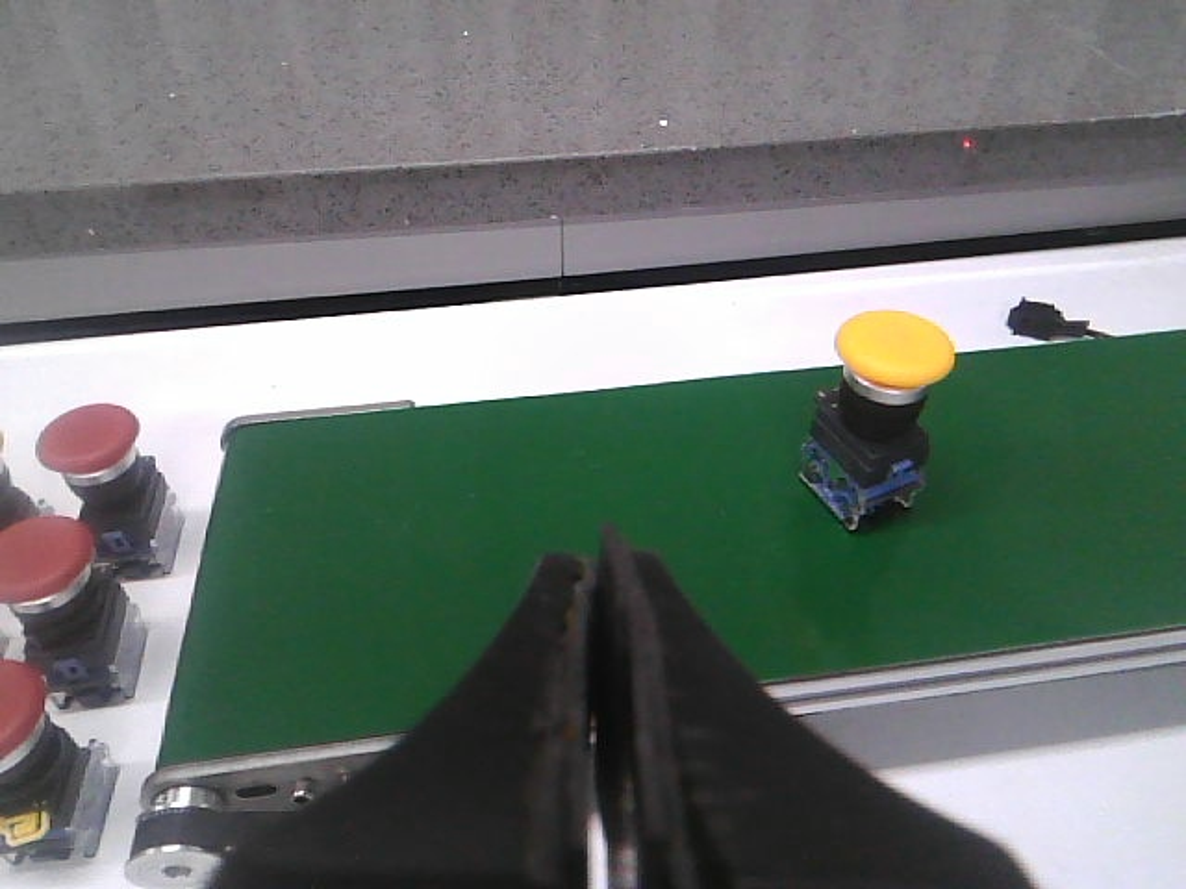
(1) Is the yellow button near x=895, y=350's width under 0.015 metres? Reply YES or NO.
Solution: NO.
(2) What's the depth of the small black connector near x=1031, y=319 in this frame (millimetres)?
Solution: 537 millimetres.
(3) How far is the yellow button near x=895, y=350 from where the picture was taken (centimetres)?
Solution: 30.7 centimetres.
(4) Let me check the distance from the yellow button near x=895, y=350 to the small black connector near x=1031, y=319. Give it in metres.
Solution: 0.279 metres.
